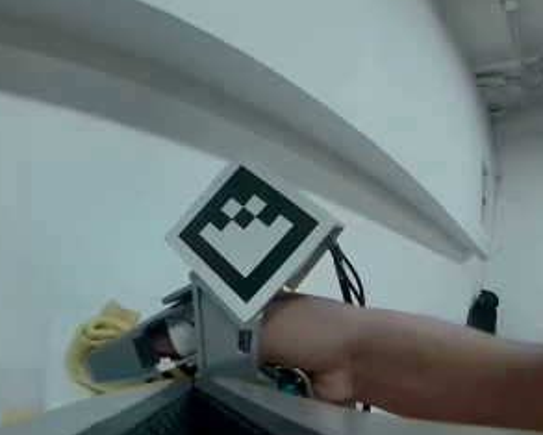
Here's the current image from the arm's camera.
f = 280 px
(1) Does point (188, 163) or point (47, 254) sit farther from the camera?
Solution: point (188, 163)
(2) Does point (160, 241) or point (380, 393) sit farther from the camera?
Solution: point (160, 241)
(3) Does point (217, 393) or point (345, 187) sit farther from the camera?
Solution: point (345, 187)
